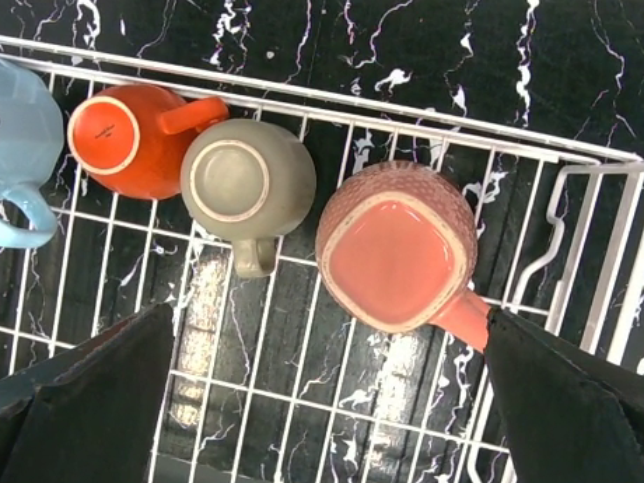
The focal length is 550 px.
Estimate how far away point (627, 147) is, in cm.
33.0
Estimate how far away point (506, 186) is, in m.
0.342
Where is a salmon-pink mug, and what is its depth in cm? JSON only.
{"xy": [396, 231], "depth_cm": 20.5}
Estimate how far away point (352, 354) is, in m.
0.367
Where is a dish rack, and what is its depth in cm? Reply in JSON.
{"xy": [532, 226], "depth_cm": 34.3}
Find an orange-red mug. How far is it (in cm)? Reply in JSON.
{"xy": [132, 133], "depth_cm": 26.4}
